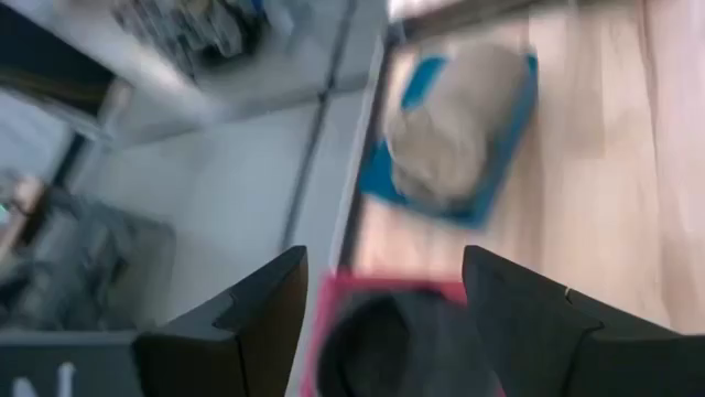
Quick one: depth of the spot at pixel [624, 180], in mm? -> 413 millimetres
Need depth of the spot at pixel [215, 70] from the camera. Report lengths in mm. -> 3284 millimetres
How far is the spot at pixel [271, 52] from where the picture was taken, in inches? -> 116.6 inches
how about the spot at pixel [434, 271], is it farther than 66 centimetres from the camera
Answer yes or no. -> No
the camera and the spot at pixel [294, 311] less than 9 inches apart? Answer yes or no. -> Yes
